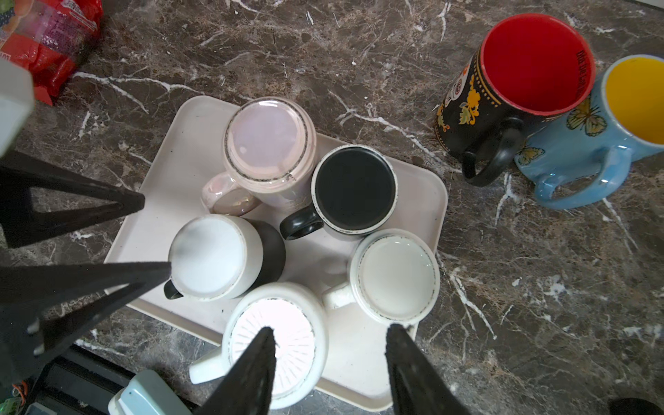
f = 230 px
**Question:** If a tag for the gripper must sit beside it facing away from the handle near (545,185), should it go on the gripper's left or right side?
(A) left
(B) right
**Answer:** A

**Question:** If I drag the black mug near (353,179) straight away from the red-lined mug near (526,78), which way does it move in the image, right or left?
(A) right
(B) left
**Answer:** B

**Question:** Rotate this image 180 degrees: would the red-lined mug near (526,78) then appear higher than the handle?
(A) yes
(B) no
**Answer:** B

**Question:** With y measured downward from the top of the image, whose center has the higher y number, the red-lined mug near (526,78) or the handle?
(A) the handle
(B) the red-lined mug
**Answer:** A

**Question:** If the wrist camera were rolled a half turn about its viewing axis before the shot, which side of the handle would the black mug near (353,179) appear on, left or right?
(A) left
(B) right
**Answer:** B

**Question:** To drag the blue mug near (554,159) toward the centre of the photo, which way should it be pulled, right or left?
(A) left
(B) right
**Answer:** A

